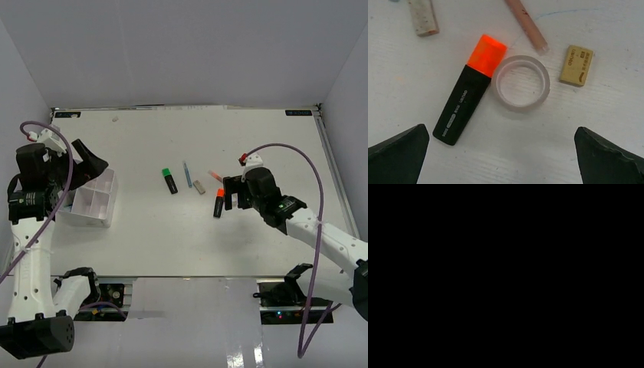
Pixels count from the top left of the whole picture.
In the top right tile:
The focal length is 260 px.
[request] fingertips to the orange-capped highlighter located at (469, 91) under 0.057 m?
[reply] No.
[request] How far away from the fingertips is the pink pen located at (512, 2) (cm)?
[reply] 13.7 cm.
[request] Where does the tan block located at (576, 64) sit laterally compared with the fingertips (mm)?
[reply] Right: 63 mm.
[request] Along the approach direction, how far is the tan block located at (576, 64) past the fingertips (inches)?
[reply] 3.4 in.
